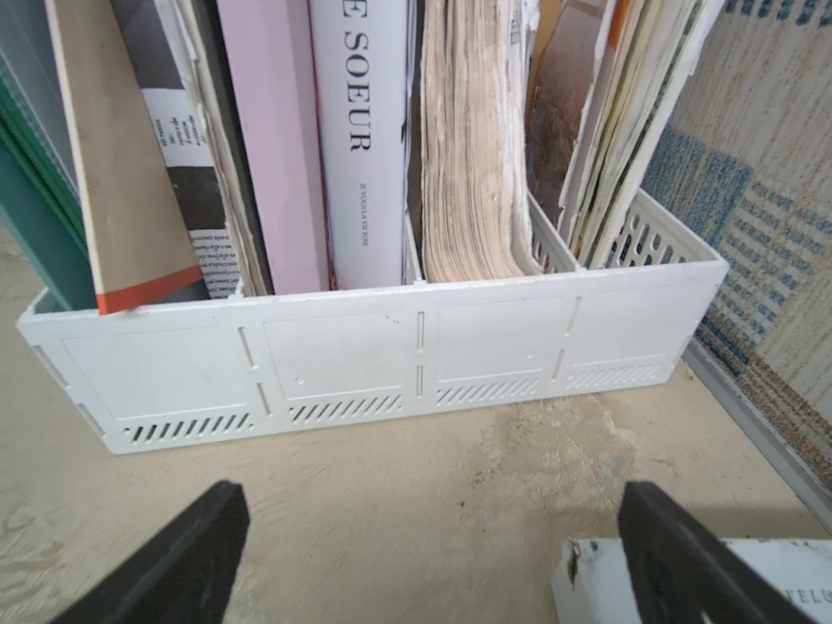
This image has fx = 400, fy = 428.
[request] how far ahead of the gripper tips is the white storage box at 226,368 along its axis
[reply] 8.8 cm.
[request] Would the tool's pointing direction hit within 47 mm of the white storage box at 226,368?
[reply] No.
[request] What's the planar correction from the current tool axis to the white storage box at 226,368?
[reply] Left 10.0 cm; down 3.1 cm.
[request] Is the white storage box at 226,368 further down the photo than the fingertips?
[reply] No.
